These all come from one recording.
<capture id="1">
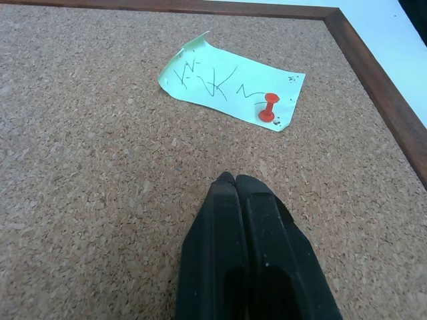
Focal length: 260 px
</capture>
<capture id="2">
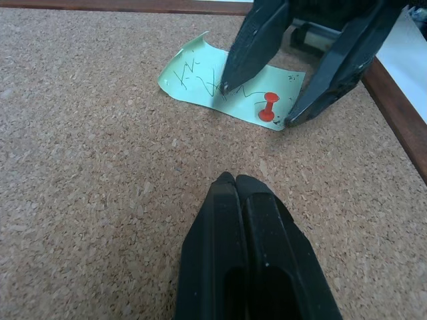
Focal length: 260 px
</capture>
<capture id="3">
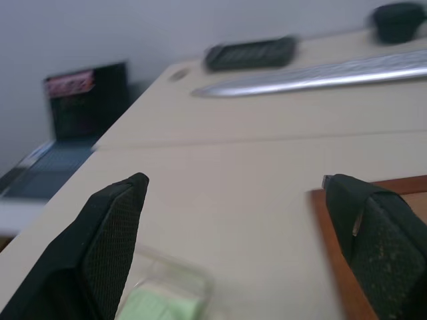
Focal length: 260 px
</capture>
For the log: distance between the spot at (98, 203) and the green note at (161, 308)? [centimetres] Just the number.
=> 16
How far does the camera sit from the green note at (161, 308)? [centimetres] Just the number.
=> 20
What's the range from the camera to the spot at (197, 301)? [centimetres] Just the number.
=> 19
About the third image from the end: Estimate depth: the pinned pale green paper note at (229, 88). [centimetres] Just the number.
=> 15
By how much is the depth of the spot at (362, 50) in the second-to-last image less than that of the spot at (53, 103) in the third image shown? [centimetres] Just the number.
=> 76
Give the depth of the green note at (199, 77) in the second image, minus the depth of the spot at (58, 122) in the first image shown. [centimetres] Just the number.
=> 3
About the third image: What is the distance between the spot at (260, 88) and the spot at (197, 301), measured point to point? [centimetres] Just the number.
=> 38
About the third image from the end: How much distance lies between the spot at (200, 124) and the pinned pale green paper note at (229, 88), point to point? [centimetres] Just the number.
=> 3
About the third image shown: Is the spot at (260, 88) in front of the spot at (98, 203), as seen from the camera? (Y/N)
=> N
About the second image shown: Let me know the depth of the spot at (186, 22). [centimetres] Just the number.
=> 19
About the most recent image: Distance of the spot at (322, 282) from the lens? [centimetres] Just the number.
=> 19
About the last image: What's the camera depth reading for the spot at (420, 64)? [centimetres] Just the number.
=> 37
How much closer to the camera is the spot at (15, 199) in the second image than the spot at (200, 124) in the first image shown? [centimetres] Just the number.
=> 3
